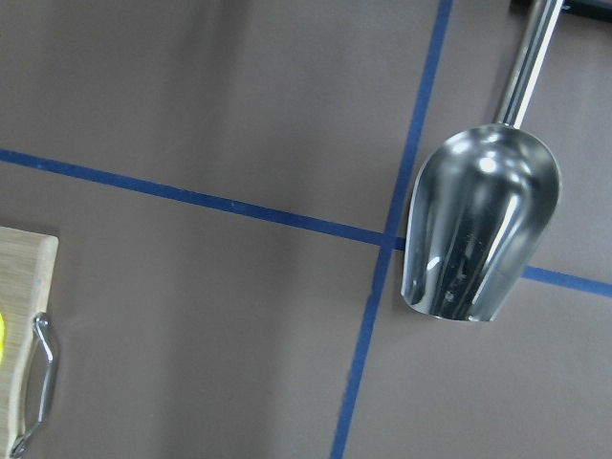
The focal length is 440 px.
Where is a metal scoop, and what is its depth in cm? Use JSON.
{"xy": [488, 188], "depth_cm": 31.6}
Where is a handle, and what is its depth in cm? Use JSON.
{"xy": [41, 324], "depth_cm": 35.2}
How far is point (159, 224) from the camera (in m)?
0.360
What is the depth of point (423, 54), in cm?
35.1
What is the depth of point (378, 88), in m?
0.353
